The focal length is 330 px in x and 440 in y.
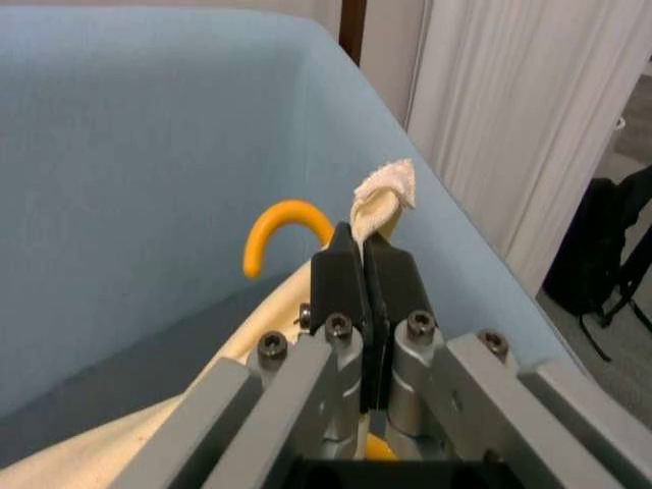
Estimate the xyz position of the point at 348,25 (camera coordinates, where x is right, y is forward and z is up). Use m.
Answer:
(0.054, 0.661, 0.334)

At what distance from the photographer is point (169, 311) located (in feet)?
1.950

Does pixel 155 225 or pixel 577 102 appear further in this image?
pixel 577 102

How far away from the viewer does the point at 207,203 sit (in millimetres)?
569

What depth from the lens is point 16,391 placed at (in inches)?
19.00

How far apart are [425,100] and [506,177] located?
0.285 meters

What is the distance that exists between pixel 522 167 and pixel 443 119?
244mm

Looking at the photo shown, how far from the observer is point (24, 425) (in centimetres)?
47.5

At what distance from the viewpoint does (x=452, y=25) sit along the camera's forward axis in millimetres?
877

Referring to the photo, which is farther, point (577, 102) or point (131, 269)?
point (577, 102)

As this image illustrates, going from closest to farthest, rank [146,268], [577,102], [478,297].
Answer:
[478,297] → [146,268] → [577,102]

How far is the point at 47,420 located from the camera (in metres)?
0.480

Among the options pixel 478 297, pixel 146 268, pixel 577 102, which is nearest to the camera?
pixel 478 297

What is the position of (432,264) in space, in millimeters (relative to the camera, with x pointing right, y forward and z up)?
(144, 431, -17)

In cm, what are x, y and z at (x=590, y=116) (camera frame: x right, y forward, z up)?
(61.1, 74.1, 22.2)

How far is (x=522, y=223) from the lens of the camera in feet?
2.977

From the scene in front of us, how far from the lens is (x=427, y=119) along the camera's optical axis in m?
1.008

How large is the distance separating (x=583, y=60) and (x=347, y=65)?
549mm

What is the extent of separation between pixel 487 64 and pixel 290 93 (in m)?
0.571

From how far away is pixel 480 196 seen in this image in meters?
0.978

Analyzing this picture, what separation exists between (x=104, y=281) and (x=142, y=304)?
6.8 cm

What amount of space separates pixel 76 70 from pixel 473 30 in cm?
86.8

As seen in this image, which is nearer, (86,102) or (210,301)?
(86,102)
